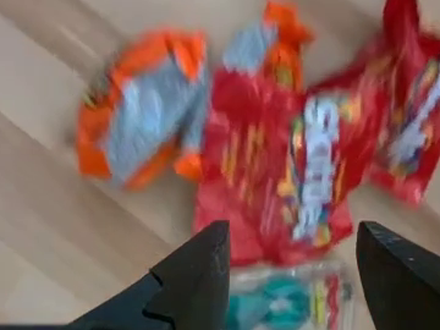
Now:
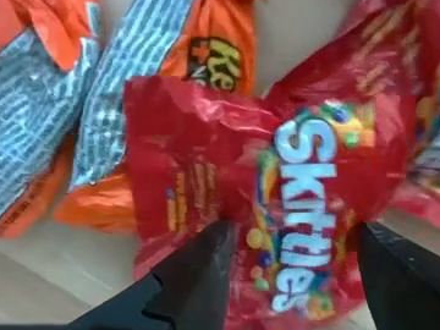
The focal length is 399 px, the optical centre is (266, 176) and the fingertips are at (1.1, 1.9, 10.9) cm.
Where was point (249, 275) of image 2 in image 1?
[279, 214]
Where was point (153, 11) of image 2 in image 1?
[246, 50]
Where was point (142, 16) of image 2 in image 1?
[239, 52]
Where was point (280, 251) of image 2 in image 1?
[301, 194]
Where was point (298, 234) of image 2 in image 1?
[313, 181]
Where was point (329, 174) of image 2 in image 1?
[334, 136]
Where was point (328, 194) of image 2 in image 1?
[332, 149]
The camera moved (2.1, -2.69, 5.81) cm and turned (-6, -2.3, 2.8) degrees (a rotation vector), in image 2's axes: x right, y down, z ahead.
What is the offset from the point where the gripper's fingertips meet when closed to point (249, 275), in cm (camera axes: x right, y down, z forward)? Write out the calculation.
In image 1: (279, 214)
Lens distortion: small
Corrected for the turn = (279, 214) rotated by (6, 2.3, -2.8) degrees = (296, 171)
Parallax in y = 171 - 275 = -104 px
Pixels from centre = 171 - 176 = -5 px
Depth = (focal length × move down - pixels from centre × move ahead) / parallax = (399 × (-2.69) - (-5) × 5.81) / (-104) = (-1073.31 - (-29.05)) / (-104) = -1044.26 / (-104) = 10.0 cm
Right of the camera = (x - centre x) × depth / focal length = (249 - 266) × 10.0 / 399 = -0.4 cm
Down from the camera = (y - centre y) × depth / focal length = (275 - 176) × 10.0 / 399 = 2.5 cm
From the fingertips = (right, down, depth) - fingertips = (-0.4, 2.5, 10.0) - (1.1, 1.9, 10.9) = (-1.5, 0.6, -0.9) cm
Between the fingers? yes
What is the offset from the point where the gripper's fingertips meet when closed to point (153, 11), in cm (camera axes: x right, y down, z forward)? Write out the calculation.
In image 1: (246, 50)
Lens distortion: small
Corrected for the turn = (246, 50) rotated by (6, 2.3, -2.8) degrees = (254, 3)
Parallax in x = 254 - 153 = 101 px
Pixels from centre = 254 - 266 = -12 px
Depth = (focal length × move right - pixels from centre × move ahead) / parallax = (399 × 2.1 - (-12) × 5.81) / 101 = (837.9 - (-69.72)) / 101 = 907.62 / 101 = 9.0 cm
Right of the camera = (x - centre x) × depth / focal length = (153 - 266) × 9.0 / 399 = -2.5 cm
Down from the camera = (y - centre y) × depth / focal length = (11 - 176) × 9.0 / 399 = -3.7 cm
From the fingertips = (right, down, depth) - fingertips = (-2.5, -3.7, 9.0) - (1.1, 1.9, 10.9) = (-3.6, -5.6, -1.9) cm
Between the fingers? no
